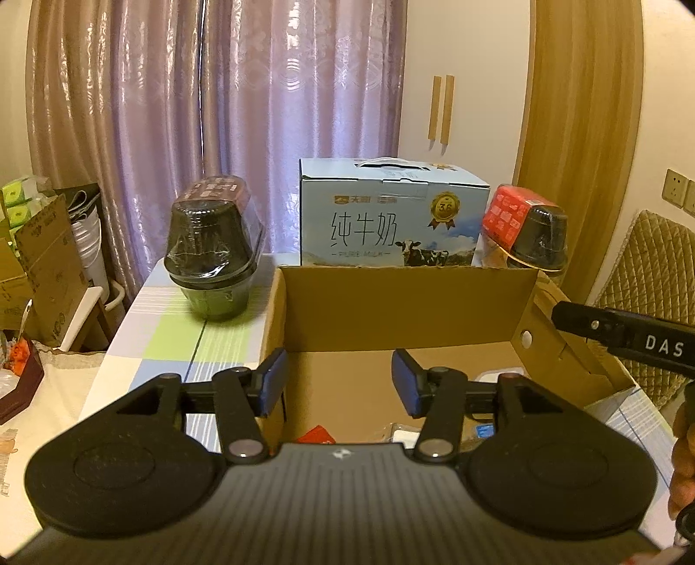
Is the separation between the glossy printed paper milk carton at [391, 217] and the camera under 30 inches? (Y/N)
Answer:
Y
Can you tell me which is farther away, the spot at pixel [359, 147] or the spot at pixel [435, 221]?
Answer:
spot at pixel [359, 147]
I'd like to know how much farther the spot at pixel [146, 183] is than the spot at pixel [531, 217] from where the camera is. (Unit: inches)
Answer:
28.4
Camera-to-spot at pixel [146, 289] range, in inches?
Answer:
19.8
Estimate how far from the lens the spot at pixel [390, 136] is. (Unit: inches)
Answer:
51.7
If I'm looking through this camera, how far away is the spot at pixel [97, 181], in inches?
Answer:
42.0
